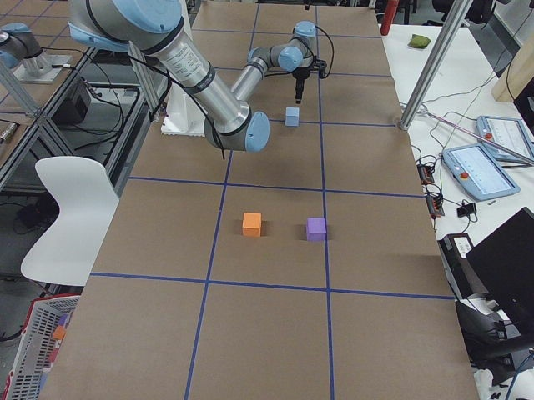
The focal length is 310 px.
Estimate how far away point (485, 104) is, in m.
1.698
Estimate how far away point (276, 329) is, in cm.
93.5
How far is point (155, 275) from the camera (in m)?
1.030
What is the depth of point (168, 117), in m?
1.451
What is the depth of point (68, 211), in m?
1.618
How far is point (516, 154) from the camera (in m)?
1.417
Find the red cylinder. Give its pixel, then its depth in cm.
(390, 12), 201.2 cm
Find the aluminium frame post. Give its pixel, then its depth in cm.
(457, 12), 101.3 cm
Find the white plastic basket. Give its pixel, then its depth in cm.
(47, 319), 165.7 cm
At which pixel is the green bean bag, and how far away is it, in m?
(420, 42), 2.015 m
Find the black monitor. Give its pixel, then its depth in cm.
(504, 262), 86.6 cm
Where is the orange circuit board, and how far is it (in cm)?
(435, 202), 127.7 cm
